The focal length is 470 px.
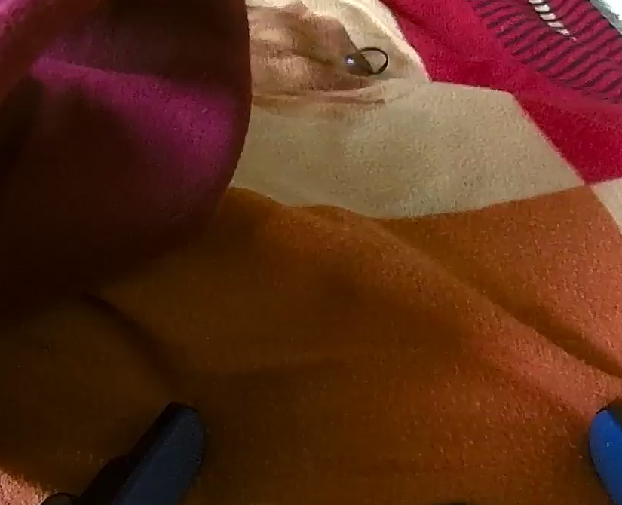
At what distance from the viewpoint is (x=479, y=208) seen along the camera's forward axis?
5.49 inches

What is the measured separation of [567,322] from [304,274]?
0.071 meters

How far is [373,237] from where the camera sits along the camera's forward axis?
0.130 m

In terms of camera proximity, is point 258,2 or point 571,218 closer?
point 571,218

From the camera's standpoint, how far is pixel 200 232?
0.128 m

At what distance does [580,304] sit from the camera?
4.33 inches

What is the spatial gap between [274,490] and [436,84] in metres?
0.176

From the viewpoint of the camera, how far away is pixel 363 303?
0.382 feet

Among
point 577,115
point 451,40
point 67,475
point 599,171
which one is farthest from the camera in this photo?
point 451,40

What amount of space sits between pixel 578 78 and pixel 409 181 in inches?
5.78

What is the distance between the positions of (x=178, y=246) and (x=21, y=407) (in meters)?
0.062

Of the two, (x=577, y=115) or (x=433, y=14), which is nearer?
(x=577, y=115)

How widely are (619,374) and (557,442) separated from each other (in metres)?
0.025

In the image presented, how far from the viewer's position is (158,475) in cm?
8.2

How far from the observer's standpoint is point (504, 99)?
0.585 ft

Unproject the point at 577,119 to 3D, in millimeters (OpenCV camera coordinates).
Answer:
(109, -58, 166)

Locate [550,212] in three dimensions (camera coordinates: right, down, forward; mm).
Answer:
(76, -14, 134)

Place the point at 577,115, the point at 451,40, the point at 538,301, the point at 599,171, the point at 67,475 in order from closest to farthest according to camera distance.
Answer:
the point at 67,475 → the point at 538,301 → the point at 599,171 → the point at 577,115 → the point at 451,40

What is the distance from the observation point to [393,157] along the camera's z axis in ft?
0.521

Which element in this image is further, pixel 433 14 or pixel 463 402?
pixel 433 14

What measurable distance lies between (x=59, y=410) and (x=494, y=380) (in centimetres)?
10.7

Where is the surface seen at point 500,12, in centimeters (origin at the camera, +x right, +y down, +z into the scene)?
(11.9, -16.4, 26.3)

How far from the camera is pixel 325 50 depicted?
0.241 meters
